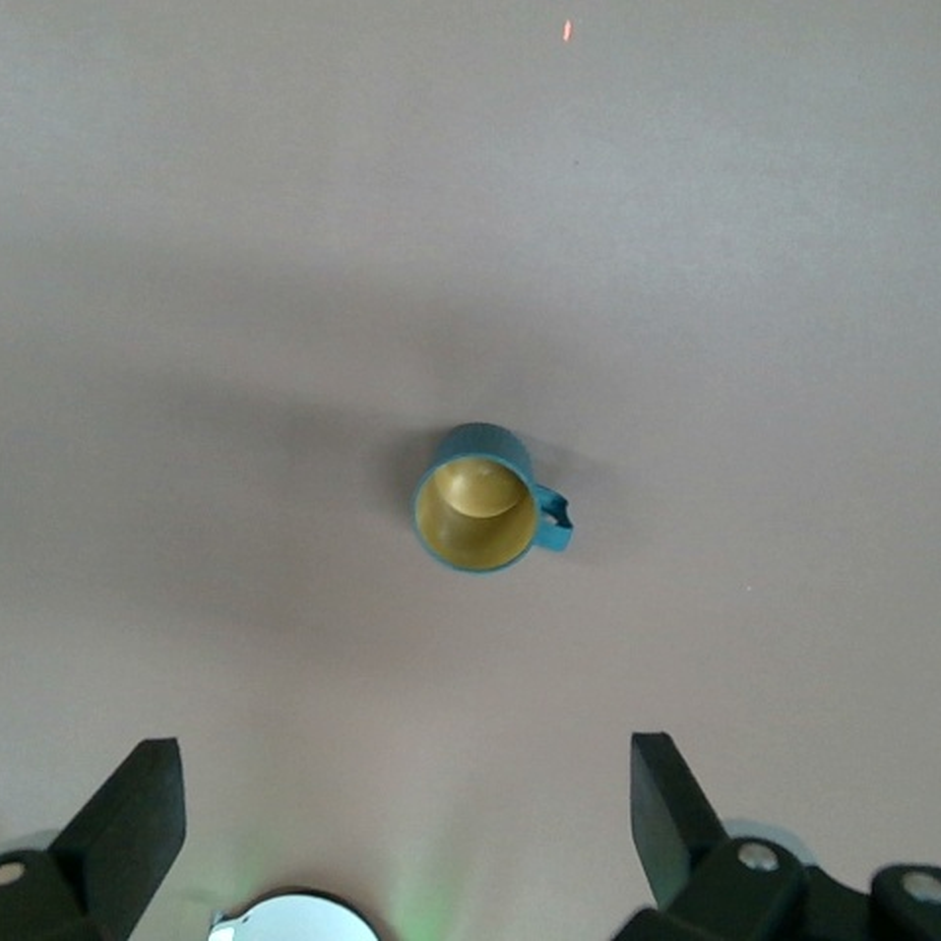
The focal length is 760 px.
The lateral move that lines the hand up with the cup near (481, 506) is 3.2 centimeters to the right.
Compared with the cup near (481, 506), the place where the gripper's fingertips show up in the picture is lower.
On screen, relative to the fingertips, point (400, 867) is lower.
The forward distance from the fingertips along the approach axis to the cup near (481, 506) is 40.8 centimeters.
